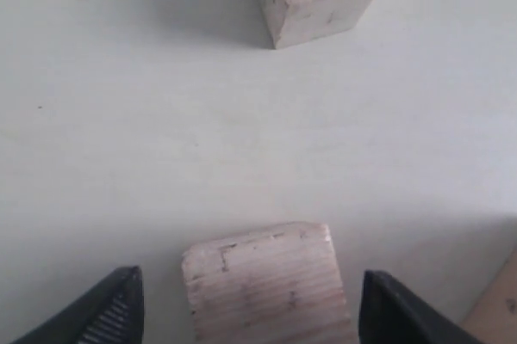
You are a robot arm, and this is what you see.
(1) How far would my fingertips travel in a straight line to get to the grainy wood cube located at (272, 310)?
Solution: 0.020 m
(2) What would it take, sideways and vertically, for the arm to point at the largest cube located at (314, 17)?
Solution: Right 0.023 m and up 0.076 m
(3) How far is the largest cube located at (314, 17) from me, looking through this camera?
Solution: 0.171 m
